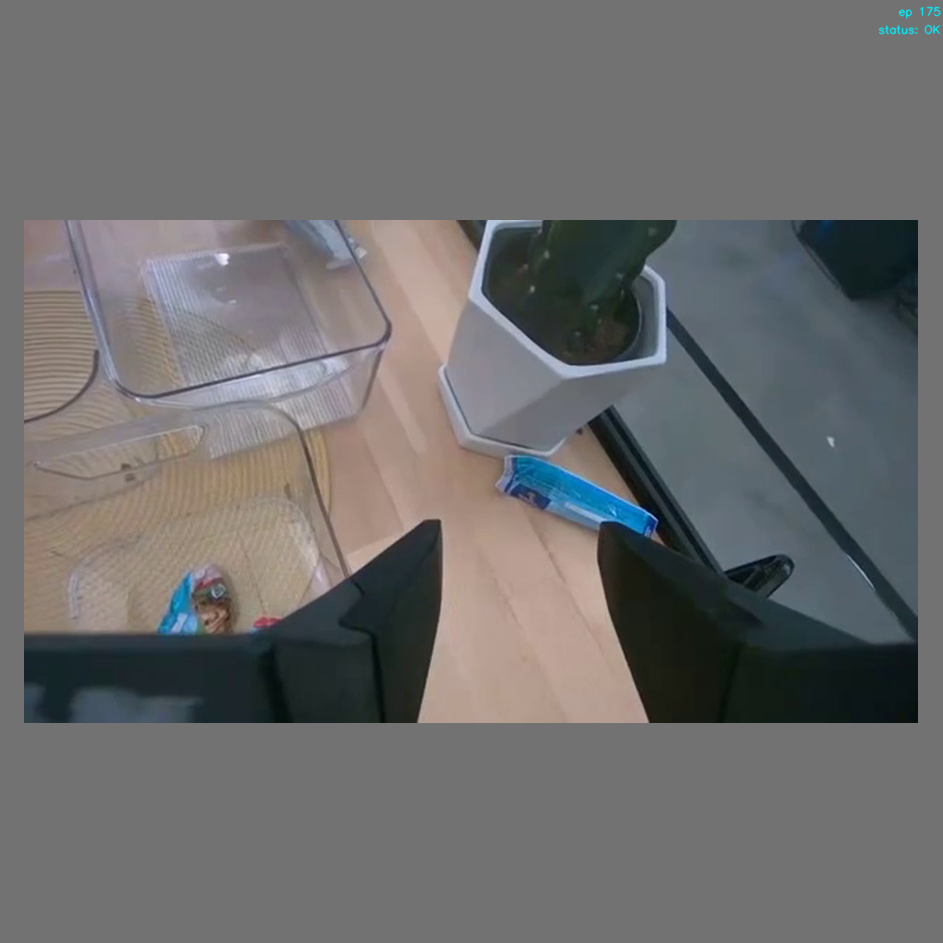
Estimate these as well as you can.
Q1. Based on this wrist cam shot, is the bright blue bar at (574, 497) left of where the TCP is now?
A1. no

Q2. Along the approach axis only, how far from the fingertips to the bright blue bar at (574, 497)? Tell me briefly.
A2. About 22.8 centimetres.

